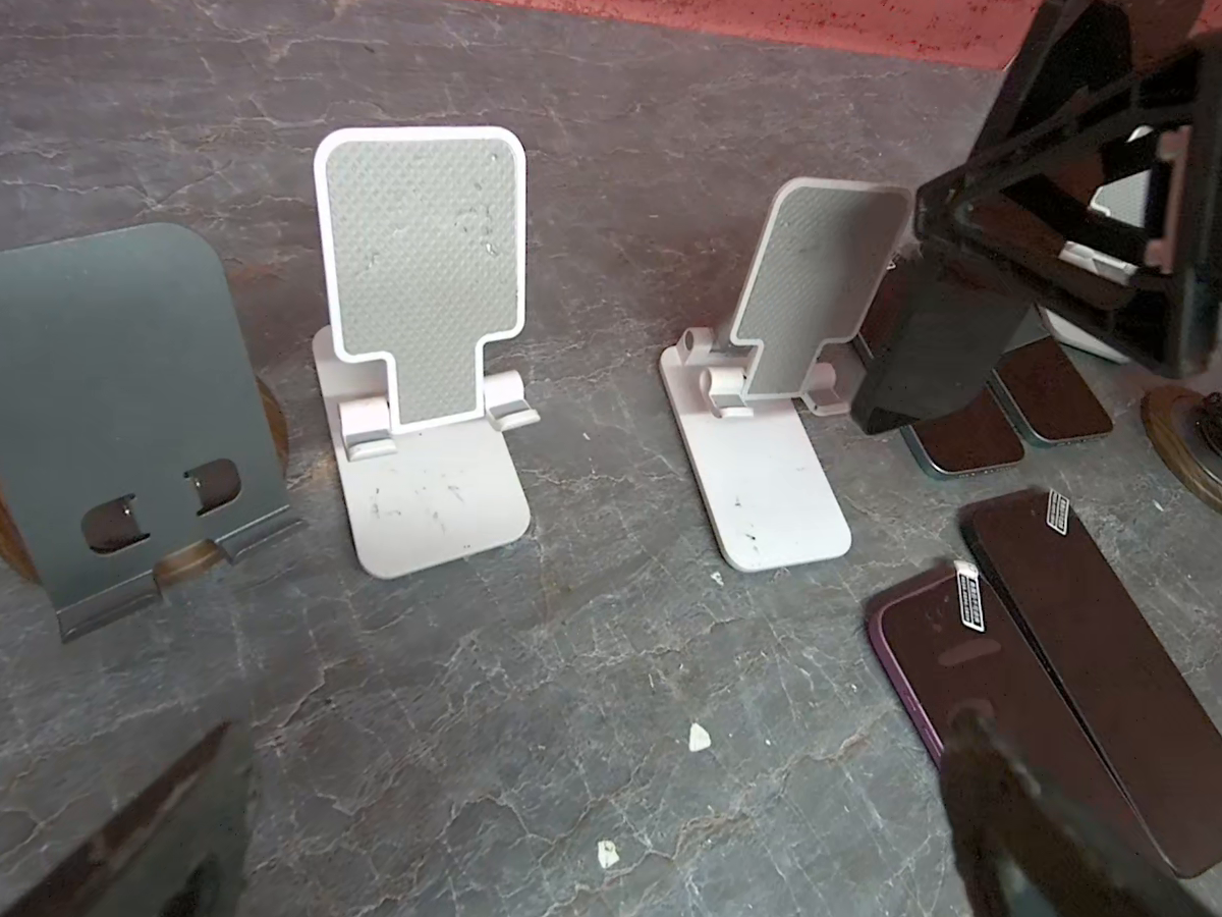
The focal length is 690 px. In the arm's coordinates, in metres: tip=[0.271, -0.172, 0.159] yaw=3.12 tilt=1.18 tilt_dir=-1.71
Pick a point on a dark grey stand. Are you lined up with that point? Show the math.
Dark grey stand: at (106, 399)
Spot straight below the gripper: (452, 882)
Offset right in the picture ≈ -0.119 m
Offset up in the picture ≈ 0.098 m
Picture right, in the arm's axes = (cos(yaw), sin(yaw)) = (cos(3.12), sin(3.12)) = (-1.000, 0.022)
Picture up, in the arm's axes = (-sin(yaw), cos(yaw)) = (-0.022, -1.000)
Move = offset right × picture right + offset up × picture up = -0.119 × (-1.000, 0.022) + 0.098 × (-0.022, -1.000) = (0.117, -0.101) m
Target = tip + move = (0.271, -0.172) + (0.117, -0.101) = (0.388, -0.273) m
Distance to move = √(0.117² + (-0.101)²) = 0.155 m
Lined up (within 0.02 m)? 0.155 ≥ 0.02, so no
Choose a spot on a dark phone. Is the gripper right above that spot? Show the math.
Dark phone: at (975, 438)
Spot straight below the gripper: (452, 882)
Offset right in the picture ≈ 0.258 m
Offset up in the picture ≈ 0.189 m
Picture right, in the arm's axes = (cos(yaw), sin(yaw)) = (cos(3.12), sin(3.12)) = (-1.000, 0.022)
Picture up, in the arm's axes = (-sin(yaw), cos(yaw)) = (-0.022, -1.000)
Move = offset right × picture right + offset up × picture up = 0.258 × (-1.000, 0.022) + 0.189 × (-0.022, -1.000) = (-0.262, -0.183) m
Target = tip + move = (0.271, -0.172) + (-0.262, -0.183) = (0.009, -0.355) m
Distance to move = √((-0.262)² + (-0.183)²) = 0.320 m
Lined up (within 0.02 m)? 0.320 ≥ 0.02, so no
